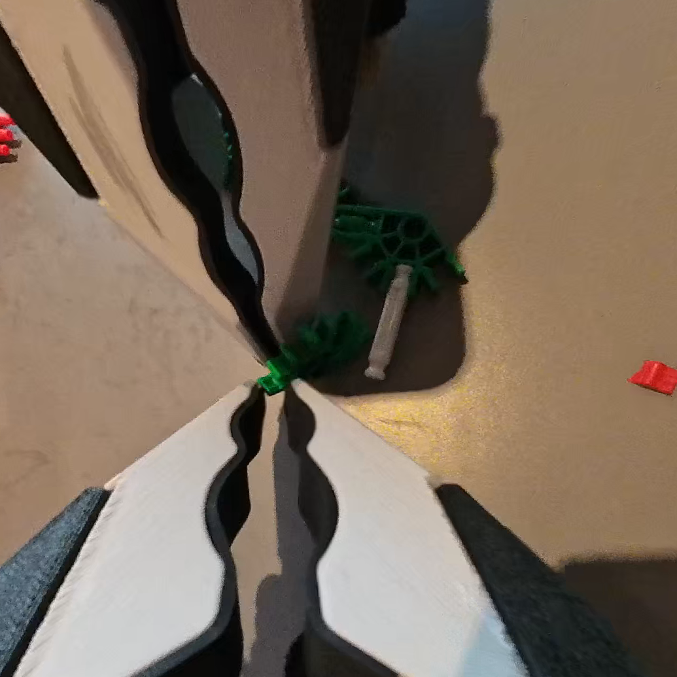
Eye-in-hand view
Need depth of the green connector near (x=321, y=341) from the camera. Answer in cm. The green connector near (x=321, y=341) sits about 15.4 centimetres away.
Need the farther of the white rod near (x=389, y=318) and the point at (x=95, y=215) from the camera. The point at (x=95, y=215) is the more distant one.
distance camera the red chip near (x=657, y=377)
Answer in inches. About 5.5 inches.
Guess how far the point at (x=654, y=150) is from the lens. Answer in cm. The camera is 15.9 centimetres from the point at (x=654, y=150).
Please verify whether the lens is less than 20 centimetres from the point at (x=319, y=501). Yes
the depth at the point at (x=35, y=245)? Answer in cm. Roughly 21.0 centimetres.
